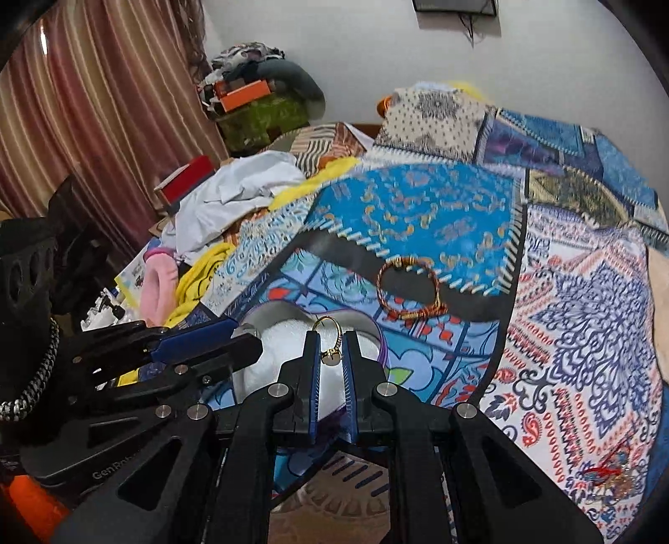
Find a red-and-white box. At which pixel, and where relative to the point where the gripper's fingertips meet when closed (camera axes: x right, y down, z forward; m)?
[186,181], offset (-0.613, -0.453, 0.830)

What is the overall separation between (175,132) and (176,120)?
0.084 metres

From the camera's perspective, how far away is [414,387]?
146mm

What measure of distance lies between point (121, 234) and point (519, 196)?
1828 mm

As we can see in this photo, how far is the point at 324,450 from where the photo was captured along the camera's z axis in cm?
13.0

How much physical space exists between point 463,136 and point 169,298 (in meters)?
0.728

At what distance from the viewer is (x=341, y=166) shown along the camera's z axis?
51.4cm

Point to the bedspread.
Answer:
(586, 314)

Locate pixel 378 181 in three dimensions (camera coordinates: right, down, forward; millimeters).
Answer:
(60, -109, 279)

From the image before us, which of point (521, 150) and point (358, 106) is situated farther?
point (358, 106)

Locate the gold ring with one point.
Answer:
(330, 339)

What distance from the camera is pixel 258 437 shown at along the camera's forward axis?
0.058m

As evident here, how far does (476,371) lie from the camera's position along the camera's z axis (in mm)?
129

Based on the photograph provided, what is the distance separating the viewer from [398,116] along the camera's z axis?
0.486m

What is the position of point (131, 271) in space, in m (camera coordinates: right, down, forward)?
(-0.688, -0.020, 0.723)

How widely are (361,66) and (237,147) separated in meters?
0.949

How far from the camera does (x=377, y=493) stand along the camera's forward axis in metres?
0.083

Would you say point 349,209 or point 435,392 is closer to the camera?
point 435,392

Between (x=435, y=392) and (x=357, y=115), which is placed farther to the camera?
(x=357, y=115)

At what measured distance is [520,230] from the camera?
0.196 meters
